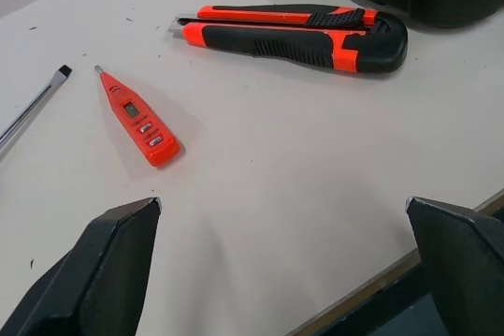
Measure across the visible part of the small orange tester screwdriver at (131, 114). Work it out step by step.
Actual size: about 1.6 cm
Edges: (121, 123), (146, 103)
Apparent size = sqrt((146 - 121)^2 + (123 - 103)^2) = 32 px
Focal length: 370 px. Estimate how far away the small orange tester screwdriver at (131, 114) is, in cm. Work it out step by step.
Distance = focal length * actual size / apparent size = 370 * 1.6 / 32 = 18.5 cm
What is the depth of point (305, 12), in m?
0.194
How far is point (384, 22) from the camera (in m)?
0.175
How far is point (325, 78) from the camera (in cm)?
18.3
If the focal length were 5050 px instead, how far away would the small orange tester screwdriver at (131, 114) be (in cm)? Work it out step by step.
Distance = focal length * actual size / apparent size = 5050 * 1.6 / 32 = 252.5 cm
